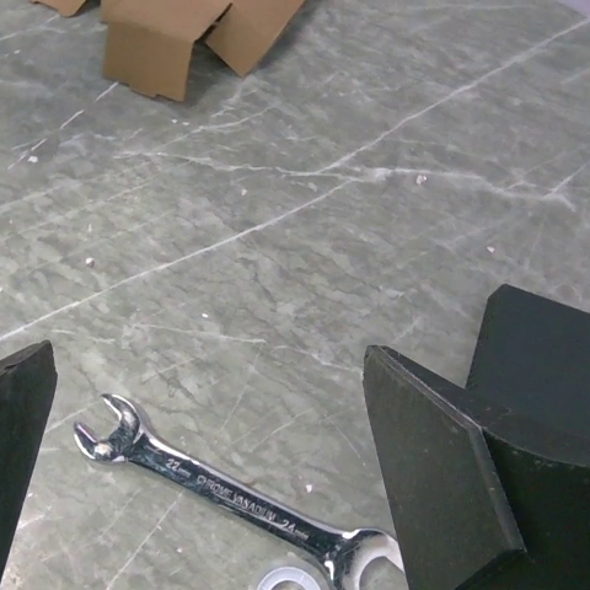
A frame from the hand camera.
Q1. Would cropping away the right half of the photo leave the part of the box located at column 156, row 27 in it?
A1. yes

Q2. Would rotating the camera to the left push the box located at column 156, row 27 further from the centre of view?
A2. no

